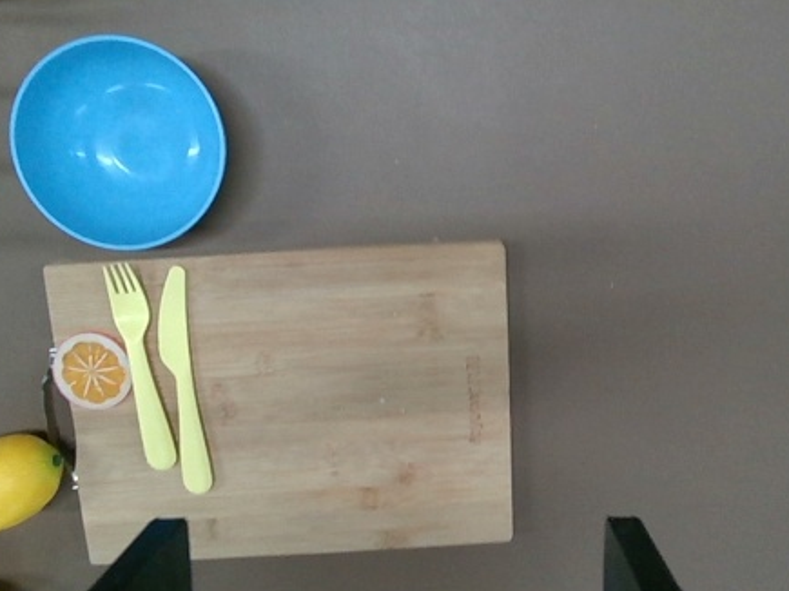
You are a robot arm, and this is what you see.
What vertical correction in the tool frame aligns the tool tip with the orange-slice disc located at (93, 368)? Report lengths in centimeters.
Down by 4.1 cm.
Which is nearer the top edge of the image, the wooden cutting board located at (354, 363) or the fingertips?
The wooden cutting board located at (354, 363).
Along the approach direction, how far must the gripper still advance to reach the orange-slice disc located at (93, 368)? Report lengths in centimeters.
33.9 cm.
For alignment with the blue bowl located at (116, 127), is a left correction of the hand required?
Yes.
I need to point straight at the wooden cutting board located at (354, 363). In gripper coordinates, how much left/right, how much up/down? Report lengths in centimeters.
Left by 5.5 cm / down by 4.0 cm.
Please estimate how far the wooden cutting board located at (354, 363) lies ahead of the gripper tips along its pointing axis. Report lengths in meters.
0.352 m.
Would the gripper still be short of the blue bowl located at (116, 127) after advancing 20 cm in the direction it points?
Yes.
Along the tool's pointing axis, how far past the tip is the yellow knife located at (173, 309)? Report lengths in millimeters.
339 mm.
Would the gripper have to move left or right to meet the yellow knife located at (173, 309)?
Left.
